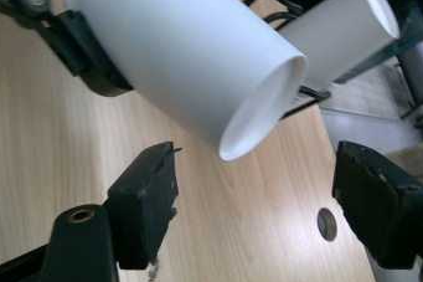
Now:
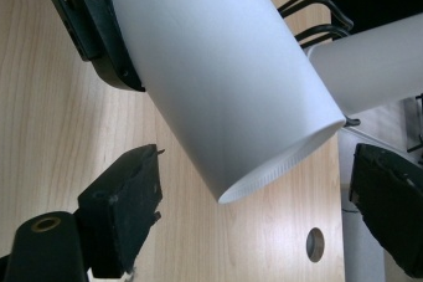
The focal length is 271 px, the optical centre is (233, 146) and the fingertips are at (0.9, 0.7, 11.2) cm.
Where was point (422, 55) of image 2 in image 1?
[362, 16]
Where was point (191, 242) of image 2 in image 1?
[204, 247]
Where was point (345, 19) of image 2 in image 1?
[291, 4]
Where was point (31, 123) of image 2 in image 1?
[26, 168]
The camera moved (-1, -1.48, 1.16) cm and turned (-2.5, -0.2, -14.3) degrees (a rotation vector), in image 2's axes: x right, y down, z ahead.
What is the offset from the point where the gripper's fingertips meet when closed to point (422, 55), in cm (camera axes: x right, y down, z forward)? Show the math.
In image 1: (362, 16)
Lens distortion: small
With the camera's turn undone = (362, 16) rotated by (2.5, 0.2, 14.3) degrees = (396, 38)
Shift in x = 396 - 422 = -26 px
Pixels from centre = 396 - 233 = 163 px
Depth = (focal length · move right - pixels from centre · move ahead) / shift = (271 · (-1) - 163 · 1.16) / (-26) = (-271 - 189.08) / (-26) = -460.08 / (-26) = 17.7 cm
Right of the camera ≈ 12.5 cm
Down from the camera ≈ -6.0 cm
Offset = (right, down, depth) - fingertips = (12.5, -6.0, 17.7) - (0.9, 0.7, 11.2) = (11.6, -6.7, 6.5) cm
Between the fingers? no
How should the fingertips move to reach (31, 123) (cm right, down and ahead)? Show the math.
In image 1: (26, 168)
Lens distortion: small
With the camera's turn undone = (26, 168) rotated by (2.5, 0.2, 14.3) degrees = (30, 105)
Shift in y = 105 - 123 = -18 px
Pixels from centre = 105 - 146 = -41 px
Depth = (focal length · move down - pixels from centre · move ahead) / shift = (271 · (-1.48) - (-41) · 1.16) / (-18) = (-401.08 - (-47.56)) / (-18) = -353.52 / (-18) = 19.6 cm
Right of the camera ≈ -14.8 cm
Down from the camera ≈ -1.7 cm
Offset = (right, down, depth) - fingertips = (-14.8, -1.7, 19.6) - (0.9, 0.7, 11.2) = (-15.7, -2.4, 8.4) cm
Between the fingers? no
